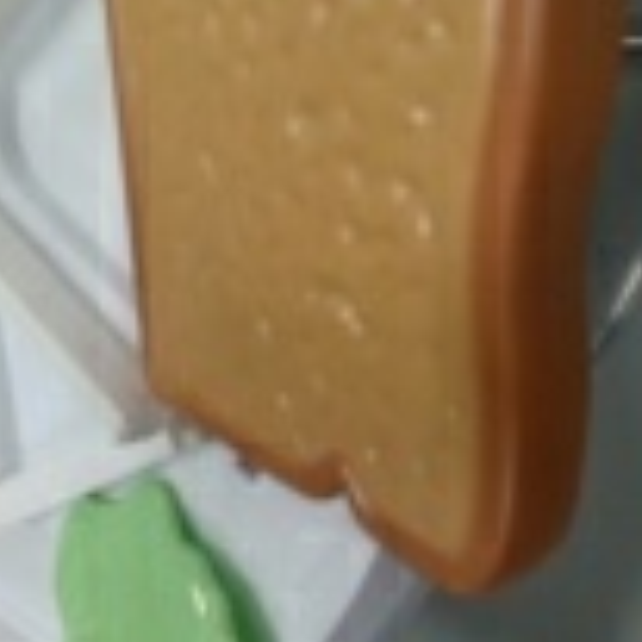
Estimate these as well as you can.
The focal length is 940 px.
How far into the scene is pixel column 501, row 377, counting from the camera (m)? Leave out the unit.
0.092

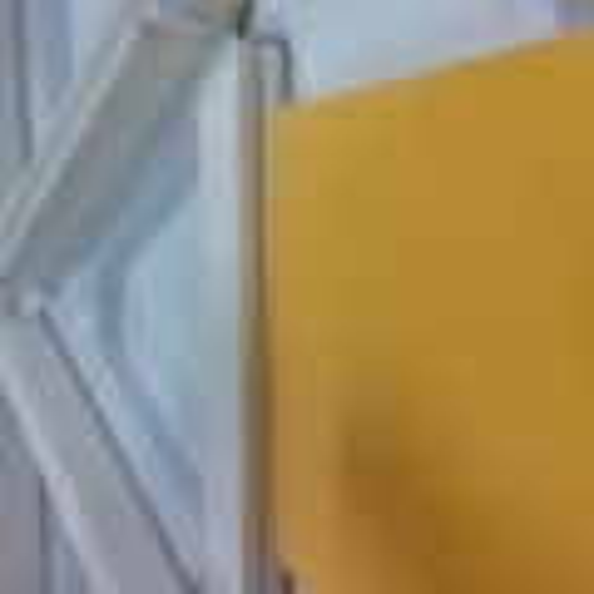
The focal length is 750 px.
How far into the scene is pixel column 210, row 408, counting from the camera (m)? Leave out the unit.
0.107

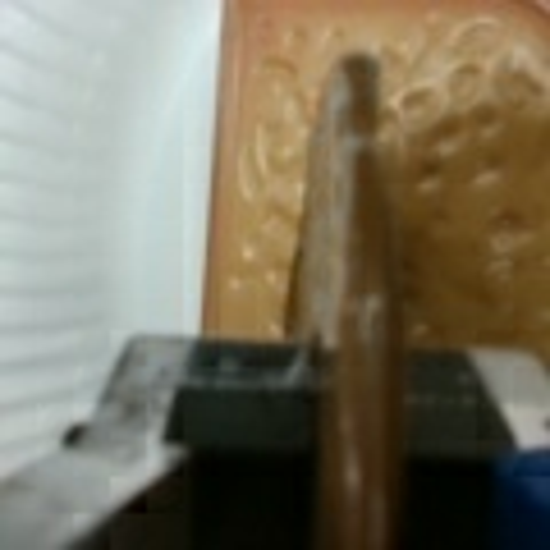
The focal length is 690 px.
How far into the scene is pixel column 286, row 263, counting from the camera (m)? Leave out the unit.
0.108

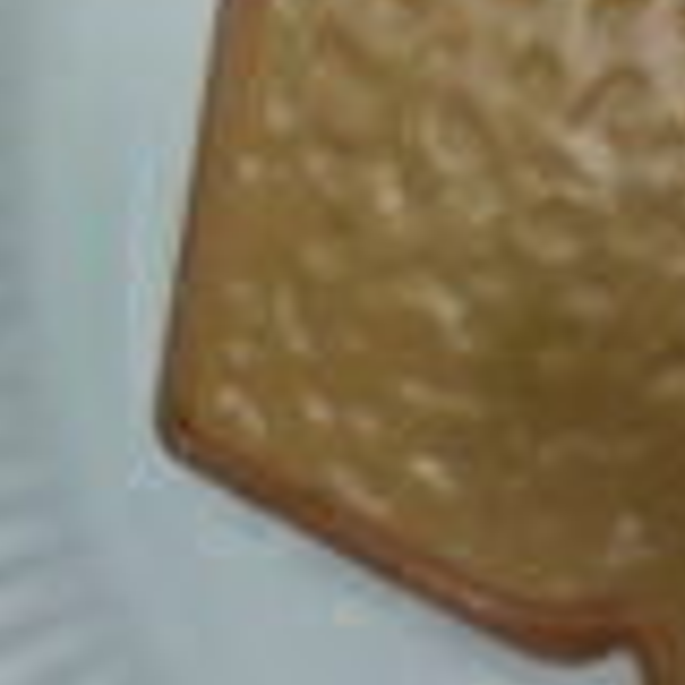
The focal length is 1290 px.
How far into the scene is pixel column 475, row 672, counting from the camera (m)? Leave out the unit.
0.138

